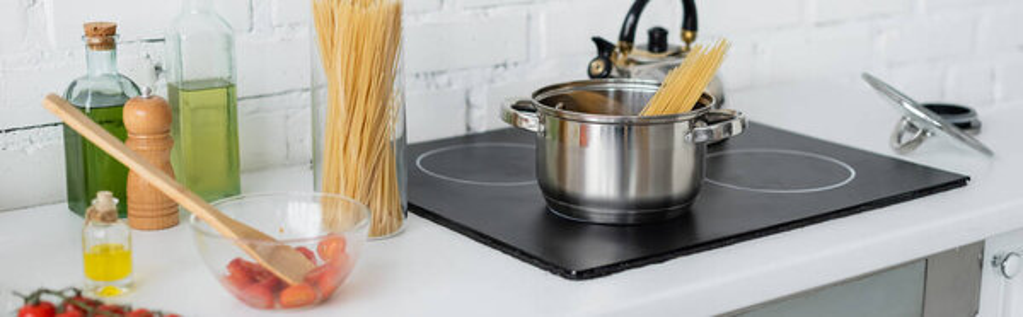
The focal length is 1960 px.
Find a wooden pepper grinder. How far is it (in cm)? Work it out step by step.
Location: (157, 154)
Edges: (147, 87), (152, 229)
Span in the image = √((152 - 147)² + (229 - 87)²) = 142 px
True span ≈ 15.9 cm
Depth = focal length · true span / span in the image = 1960 · 15.9 / 142 = 219.5 cm
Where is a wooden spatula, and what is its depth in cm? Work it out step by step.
Location: (186, 196)
Edges: (43, 101), (302, 275)
Span in the image = √((302 - 43)² + (275 - 101)²) = 312 px
True span ≈ 32.1 cm
Depth = focal length · true span / span in the image = 1960 · 32.1 / 312 = 201.7 cm
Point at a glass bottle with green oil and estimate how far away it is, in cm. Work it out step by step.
Location: (103, 111)
Edges: (82, 213), (104, 23)
Span in the image = √((104 - 82)² + (213 - 23)²) = 191 px
True span ≈ 22.0 cm
Depth = focal length · true span / span in the image = 1960 · 22.0 / 191 = 225.8 cm
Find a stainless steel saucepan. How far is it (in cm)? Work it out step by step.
Location: (618, 149)
Edges: (502, 118), (739, 133)
Span in the image = √((739 - 502)² + (133 - 118)²) = 237 px
True span ≈ 27.0 cm
Depth = focal length · true span / span in the image = 1960 · 27.0 / 237 = 223.3 cm
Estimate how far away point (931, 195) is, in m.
2.427
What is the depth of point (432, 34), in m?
2.694
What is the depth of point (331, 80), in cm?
217.7
